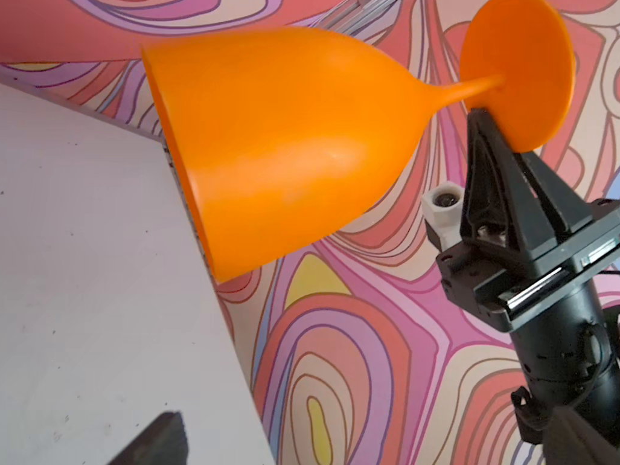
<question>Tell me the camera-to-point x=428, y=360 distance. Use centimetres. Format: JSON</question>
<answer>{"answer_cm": 56.0}</answer>
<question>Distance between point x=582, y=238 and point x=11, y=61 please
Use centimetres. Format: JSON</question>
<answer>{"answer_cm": 63.5}</answer>
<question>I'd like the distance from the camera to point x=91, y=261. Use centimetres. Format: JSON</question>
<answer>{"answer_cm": 49.3}</answer>
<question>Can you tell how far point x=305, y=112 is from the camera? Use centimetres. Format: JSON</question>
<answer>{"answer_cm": 12.4}</answer>
